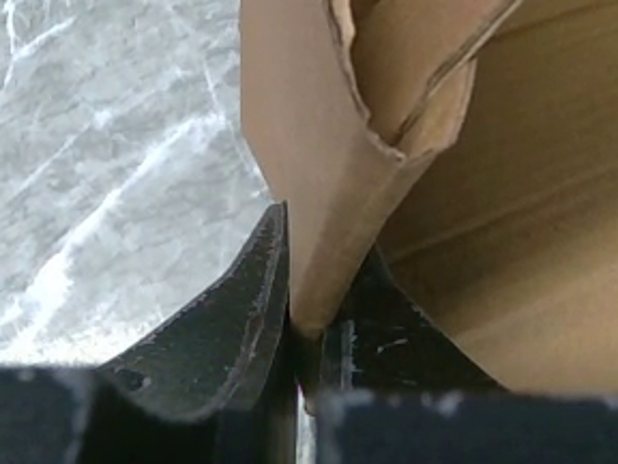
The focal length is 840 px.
1. Give me the range from the camera to the spot at pixel (78, 84).
34.7 cm
2. Of the spot at pixel (352, 245) and the spot at pixel (78, 226), which lies nearer to the camera?
the spot at pixel (352, 245)
3. Depth of the spot at pixel (185, 50) from the viewer?
35.4 cm
4. Which lies at the greater depth: the spot at pixel (239, 381) or the spot at pixel (97, 183)?
the spot at pixel (97, 183)
5. how far the spot at pixel (78, 226) from the spot at pixel (78, 84)
6.0 cm
